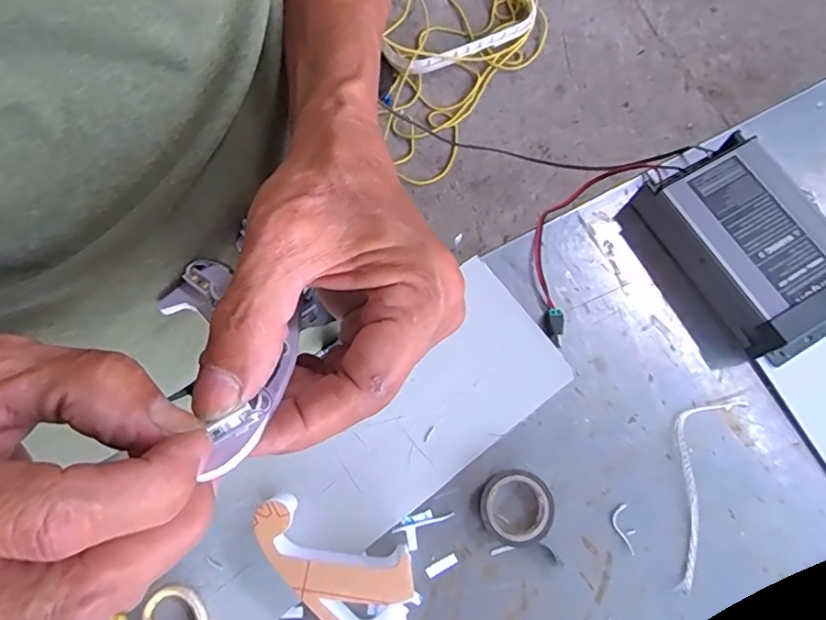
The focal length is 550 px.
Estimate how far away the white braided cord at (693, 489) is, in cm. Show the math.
Edge pixels: (737, 397), (677, 591)
True span ≈ 16.7 cm
Apparent span = √((737 − 677)² + (591 − 397)²) = 203 px
Distance from the camera = focal length × true span ÷ apparent span = 550 × 16.7 ÷ 203 = 45.2 cm
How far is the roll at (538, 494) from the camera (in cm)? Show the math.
Edge pixels: (516, 469), (516, 546)
True span ≈ 6.1 cm
Apparent span = 546 − 469 = 77 px
Distance from the camera = focal length × true span ÷ apparent span = 550 × 6.1 ÷ 77 = 43.6 cm
